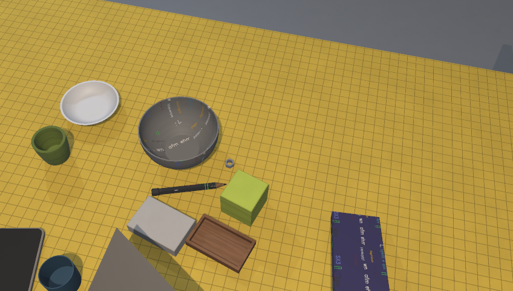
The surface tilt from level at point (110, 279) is 53°.
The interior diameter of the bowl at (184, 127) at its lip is 5 inches.
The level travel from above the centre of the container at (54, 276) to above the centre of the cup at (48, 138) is 8 inches.
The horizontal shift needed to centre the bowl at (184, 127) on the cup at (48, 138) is 8 inches.
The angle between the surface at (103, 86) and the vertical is 41°.
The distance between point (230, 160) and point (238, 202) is 4 inches.
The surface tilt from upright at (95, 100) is 90°.
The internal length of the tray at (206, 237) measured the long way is 3 inches.
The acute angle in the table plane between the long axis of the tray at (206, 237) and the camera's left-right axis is 29°.
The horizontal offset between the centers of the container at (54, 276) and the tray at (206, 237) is 8 inches.
